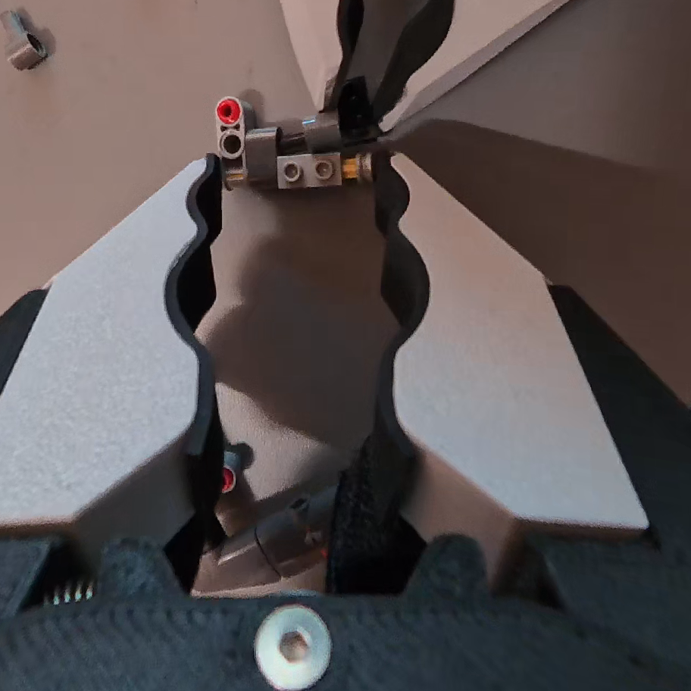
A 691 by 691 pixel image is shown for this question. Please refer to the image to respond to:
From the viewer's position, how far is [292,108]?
0.147 m

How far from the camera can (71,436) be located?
72 millimetres

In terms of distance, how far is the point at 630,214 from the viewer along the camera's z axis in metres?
0.146

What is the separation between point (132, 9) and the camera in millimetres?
145

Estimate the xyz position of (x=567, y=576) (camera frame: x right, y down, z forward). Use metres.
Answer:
(0.020, 0.020, 0.065)

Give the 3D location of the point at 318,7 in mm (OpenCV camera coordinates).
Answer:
(-5, -63, 102)

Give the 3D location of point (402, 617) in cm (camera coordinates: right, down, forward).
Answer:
(0.4, 2.1, 5.7)

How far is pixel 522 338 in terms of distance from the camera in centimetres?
8.8

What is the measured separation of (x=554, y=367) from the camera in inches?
3.30

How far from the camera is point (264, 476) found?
17.1 cm

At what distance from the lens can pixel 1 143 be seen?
157 mm

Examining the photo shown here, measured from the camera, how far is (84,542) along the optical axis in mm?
66
